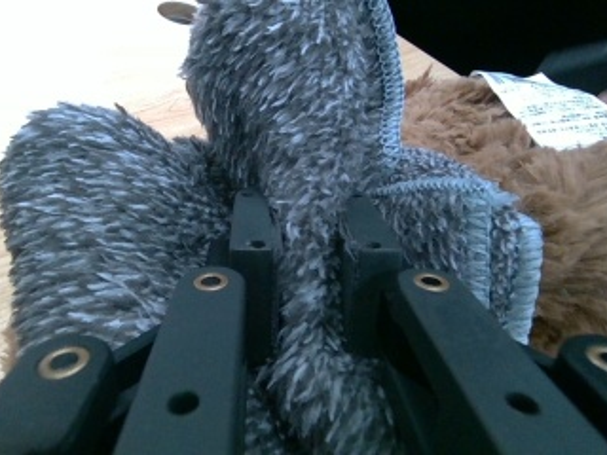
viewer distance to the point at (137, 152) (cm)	13.5
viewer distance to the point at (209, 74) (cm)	11.6
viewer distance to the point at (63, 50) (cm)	30.9
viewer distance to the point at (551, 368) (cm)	6.8
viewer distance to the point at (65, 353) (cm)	5.9
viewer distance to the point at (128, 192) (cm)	12.2
